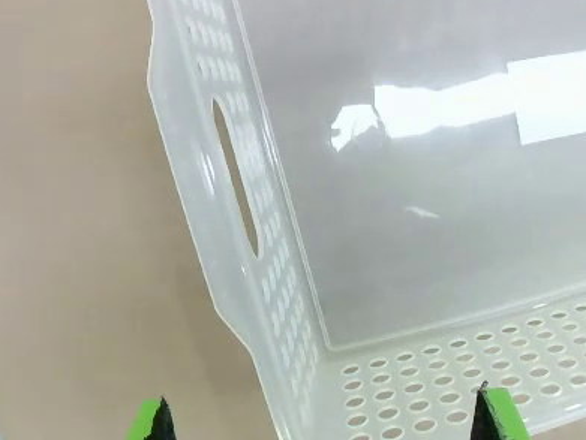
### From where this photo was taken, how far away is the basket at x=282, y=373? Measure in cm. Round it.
17 cm

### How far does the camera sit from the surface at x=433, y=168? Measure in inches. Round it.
9 in

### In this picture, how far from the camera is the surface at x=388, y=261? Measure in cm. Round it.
23 cm

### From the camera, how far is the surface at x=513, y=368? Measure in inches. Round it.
8 in

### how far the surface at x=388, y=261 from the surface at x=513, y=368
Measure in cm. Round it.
7 cm

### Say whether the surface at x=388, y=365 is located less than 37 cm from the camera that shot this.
Yes

